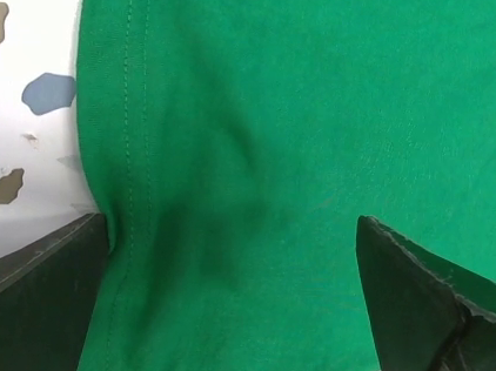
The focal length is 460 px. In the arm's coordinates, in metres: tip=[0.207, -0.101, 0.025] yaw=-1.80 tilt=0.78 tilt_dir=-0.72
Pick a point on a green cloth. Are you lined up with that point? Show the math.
Green cloth: pixel (320, 46)
Going straight down, the gripper lands at: (208, 208)
Gap right in the picture ~ 0.046 m
Gap up in the picture ~ 0.059 m
Picture right, in the arm's axes = (cos(yaw), sin(yaw)) = (cos(-1.80), sin(-1.80)) = (-0.227, -0.974)
Picture up, in the arm's axes = (-sin(yaw), cos(yaw)) = (0.974, -0.227)
Move = gap right * picture right + gap up * picture up = 0.046 * (-0.227, -0.974) + 0.059 * (0.974, -0.227) = (0.047, -0.058) m
Goal = tip + move = (0.207, -0.101) + (0.047, -0.058) = (0.254, -0.159) m
Distance to move = sqrt(0.047**2 + (-0.058)**2) = 0.075 m
Lined up (within 0.02 m)? 0.075 >= 0.02, so no
